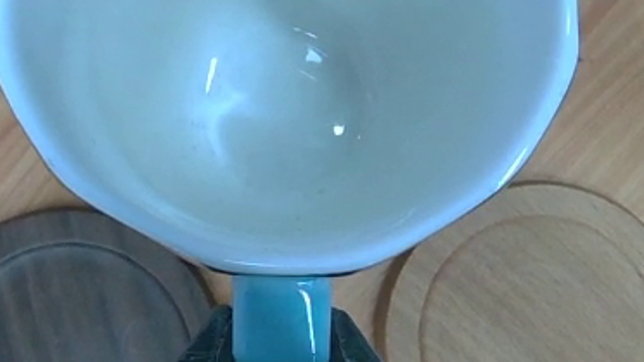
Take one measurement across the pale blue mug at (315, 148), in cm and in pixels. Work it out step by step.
Actual size ≈ 6.7 cm
Edge pixels: (37, 148), (534, 148)
Apparent size = 534 − 37 = 497 px
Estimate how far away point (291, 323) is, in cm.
11.3
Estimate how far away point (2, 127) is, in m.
0.218
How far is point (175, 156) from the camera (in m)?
0.130
